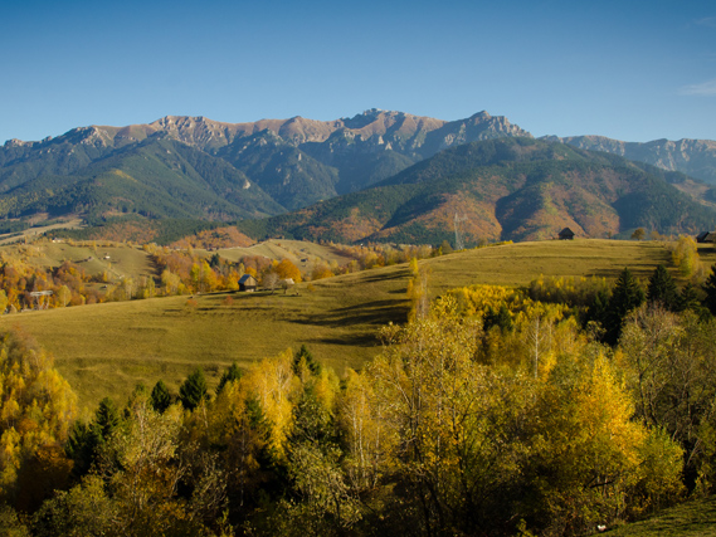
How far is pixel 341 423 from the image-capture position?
148 feet

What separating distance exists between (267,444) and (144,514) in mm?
23485

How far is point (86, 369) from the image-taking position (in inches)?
2903

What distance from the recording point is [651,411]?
35.9 metres

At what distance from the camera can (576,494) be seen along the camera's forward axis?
2427 cm

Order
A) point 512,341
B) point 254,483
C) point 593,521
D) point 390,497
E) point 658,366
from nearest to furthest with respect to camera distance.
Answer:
point 593,521 < point 390,497 < point 658,366 < point 254,483 < point 512,341

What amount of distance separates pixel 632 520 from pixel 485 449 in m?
11.2

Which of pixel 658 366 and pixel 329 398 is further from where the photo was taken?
pixel 329 398

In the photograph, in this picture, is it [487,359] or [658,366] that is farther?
[487,359]

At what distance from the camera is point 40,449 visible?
52784 mm

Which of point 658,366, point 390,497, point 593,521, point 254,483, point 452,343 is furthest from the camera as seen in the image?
point 254,483

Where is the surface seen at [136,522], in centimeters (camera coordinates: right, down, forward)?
(-975, 1120, 2062)

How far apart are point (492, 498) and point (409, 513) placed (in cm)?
424

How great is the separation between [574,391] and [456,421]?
884 centimetres

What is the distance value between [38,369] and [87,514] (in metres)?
53.1

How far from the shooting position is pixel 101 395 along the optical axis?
67621mm

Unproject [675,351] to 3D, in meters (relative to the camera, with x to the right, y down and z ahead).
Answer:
(23.12, 6.24, 37.90)

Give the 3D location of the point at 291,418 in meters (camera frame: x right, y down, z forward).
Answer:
(-6.39, 14.18, 45.50)

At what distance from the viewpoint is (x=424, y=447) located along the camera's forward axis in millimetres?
20607

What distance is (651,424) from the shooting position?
33012 mm

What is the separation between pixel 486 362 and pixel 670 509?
3432 centimetres

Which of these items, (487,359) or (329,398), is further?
(487,359)

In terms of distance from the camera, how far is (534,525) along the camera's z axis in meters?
27.3
